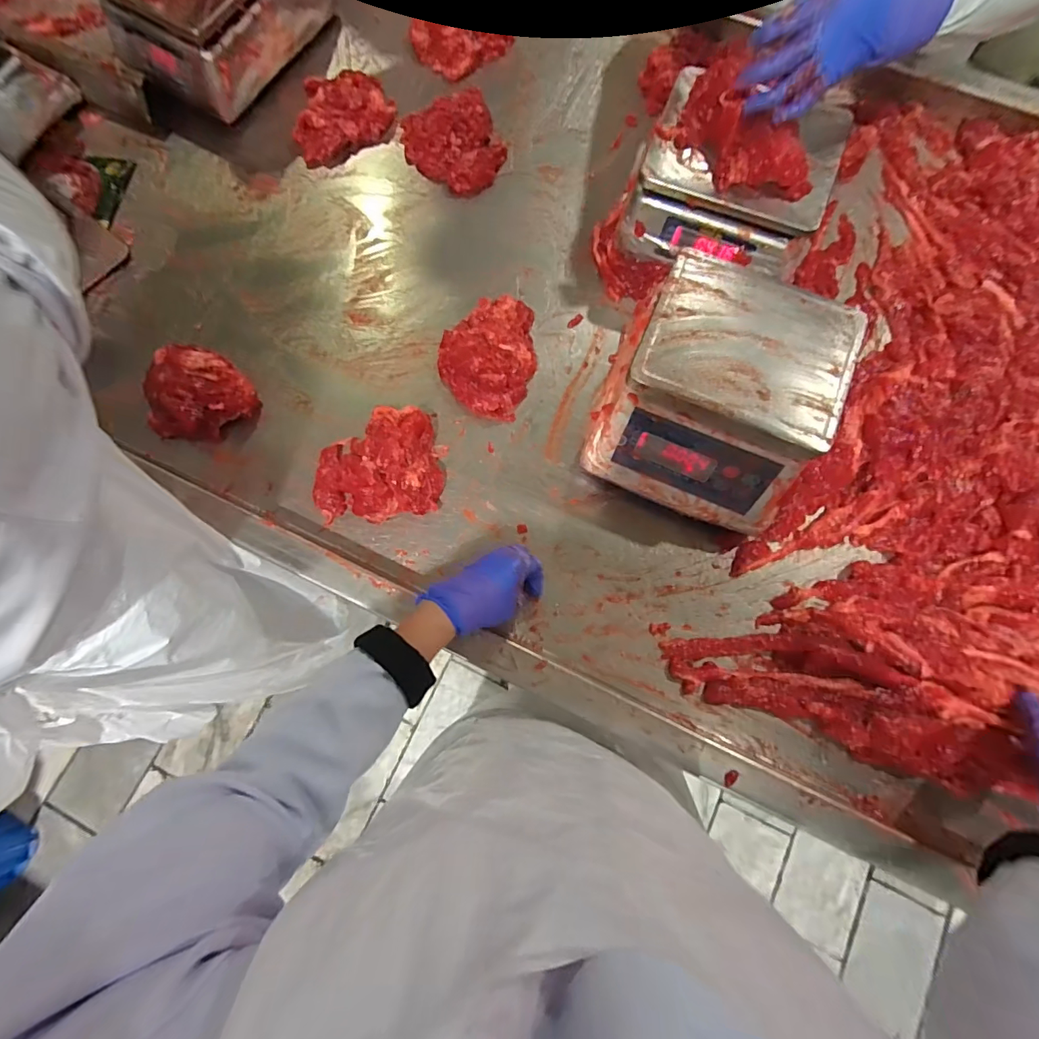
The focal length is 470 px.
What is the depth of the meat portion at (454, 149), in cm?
70.3
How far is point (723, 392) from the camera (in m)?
0.466
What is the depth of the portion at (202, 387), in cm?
60.2
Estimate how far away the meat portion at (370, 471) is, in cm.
58.1
